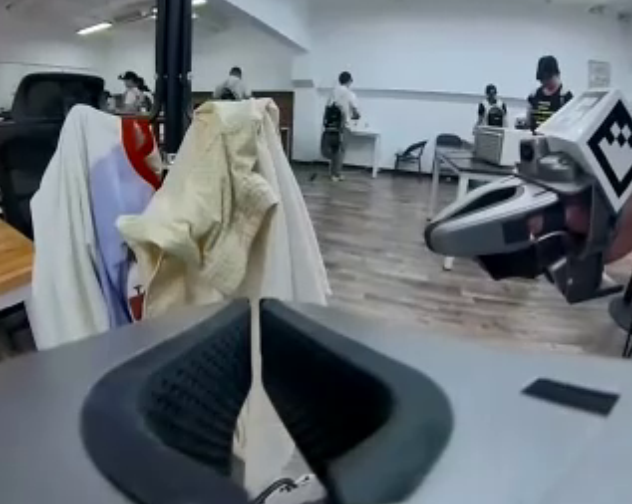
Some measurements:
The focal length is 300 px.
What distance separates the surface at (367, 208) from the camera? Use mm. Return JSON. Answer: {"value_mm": 3407}
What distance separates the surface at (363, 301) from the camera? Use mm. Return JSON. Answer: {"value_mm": 1850}
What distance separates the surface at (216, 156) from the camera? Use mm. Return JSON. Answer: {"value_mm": 295}
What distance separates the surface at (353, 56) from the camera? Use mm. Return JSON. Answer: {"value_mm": 4354}
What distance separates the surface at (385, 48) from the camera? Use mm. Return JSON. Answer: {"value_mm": 4183}
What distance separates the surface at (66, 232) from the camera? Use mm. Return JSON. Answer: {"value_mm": 284}
